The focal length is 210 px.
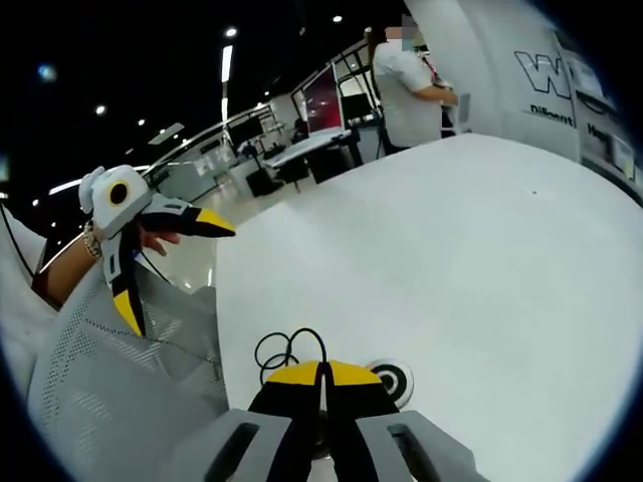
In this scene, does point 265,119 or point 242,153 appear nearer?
point 242,153

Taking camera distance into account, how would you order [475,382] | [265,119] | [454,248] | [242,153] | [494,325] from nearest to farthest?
[475,382] → [494,325] → [454,248] → [242,153] → [265,119]

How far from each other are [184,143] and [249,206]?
10.166 feet

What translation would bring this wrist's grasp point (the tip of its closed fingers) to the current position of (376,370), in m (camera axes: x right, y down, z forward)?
(0.033, 0.022, 0.009)

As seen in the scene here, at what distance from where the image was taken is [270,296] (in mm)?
265

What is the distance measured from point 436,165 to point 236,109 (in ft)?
17.941

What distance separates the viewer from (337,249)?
30.3 cm

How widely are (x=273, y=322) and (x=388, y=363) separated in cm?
13.9

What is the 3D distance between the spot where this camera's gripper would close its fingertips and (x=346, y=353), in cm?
5.6

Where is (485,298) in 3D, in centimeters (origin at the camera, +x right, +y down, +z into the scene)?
(15.8, 4.3, 16.1)

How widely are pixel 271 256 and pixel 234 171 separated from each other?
3.687m

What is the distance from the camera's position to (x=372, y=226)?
322mm

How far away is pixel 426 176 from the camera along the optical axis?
425mm

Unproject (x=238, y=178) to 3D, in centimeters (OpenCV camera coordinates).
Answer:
(-154.1, -137.5, 343.1)

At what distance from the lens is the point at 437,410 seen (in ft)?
0.351

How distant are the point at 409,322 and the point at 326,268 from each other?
13.3 cm

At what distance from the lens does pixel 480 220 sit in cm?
25.0

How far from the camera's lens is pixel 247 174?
3.435 m

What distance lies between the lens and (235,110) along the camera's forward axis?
4056 millimetres

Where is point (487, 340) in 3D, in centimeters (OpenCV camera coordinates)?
(13.9, 7.3, 13.0)

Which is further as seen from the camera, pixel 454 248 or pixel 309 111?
pixel 309 111

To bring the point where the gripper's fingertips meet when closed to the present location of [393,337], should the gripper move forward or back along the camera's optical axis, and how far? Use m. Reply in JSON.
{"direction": "forward", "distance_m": 0.045}

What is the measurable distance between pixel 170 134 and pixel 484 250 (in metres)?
5.549

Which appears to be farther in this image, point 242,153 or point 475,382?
point 242,153

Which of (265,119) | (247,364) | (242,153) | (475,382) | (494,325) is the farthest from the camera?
(265,119)

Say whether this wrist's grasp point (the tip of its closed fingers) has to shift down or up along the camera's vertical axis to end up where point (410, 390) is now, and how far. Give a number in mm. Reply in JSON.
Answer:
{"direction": "down", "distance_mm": 31}

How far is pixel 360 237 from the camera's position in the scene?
31.0cm
